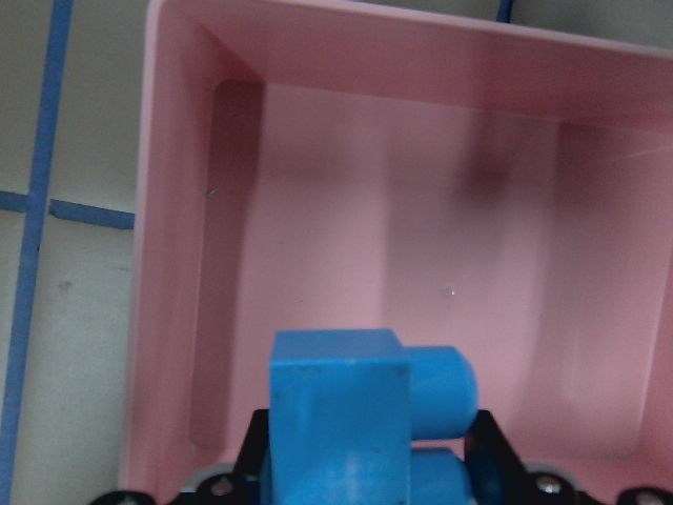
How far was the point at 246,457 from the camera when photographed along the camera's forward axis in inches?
5.06

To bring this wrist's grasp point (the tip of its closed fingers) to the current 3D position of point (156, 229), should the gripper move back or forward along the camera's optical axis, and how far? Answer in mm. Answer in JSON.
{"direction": "forward", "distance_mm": 40}

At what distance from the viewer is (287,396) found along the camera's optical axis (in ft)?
0.401

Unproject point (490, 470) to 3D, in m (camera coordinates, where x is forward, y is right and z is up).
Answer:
(0.129, 0.040, -0.057)

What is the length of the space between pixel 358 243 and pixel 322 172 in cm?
4.8

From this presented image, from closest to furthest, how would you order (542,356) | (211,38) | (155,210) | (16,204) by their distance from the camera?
(155,210) < (211,38) < (16,204) < (542,356)

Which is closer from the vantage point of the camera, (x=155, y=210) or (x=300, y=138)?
(x=155, y=210)

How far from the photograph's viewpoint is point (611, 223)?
1.042ft

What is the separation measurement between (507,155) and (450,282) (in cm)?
8.7

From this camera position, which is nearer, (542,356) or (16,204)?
(16,204)

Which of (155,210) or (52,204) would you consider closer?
(155,210)

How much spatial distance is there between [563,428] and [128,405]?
277 mm

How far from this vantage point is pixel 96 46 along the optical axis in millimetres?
273

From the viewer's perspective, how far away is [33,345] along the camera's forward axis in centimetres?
28.6

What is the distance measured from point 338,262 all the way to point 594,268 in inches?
6.68

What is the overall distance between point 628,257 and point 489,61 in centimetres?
18.3

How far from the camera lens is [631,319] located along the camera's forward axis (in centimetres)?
32.7

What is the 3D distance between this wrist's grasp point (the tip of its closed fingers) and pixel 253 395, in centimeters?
15.7

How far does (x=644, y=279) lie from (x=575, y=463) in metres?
0.133

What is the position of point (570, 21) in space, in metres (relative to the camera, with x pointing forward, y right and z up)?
(0.303, 0.144, 0.145)

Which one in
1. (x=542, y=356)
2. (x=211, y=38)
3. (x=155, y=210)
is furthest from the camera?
(x=542, y=356)

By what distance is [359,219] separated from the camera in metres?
0.297

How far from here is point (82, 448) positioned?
11.63 inches

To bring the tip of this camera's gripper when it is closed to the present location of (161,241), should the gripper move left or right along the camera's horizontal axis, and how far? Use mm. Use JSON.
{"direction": "left", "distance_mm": 88}

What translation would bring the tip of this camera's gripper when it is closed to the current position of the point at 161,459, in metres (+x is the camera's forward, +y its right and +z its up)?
(0.079, -0.100, -0.043)

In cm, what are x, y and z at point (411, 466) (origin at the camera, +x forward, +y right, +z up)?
(14.1, 2.1, -6.2)

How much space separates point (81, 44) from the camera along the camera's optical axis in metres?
0.272
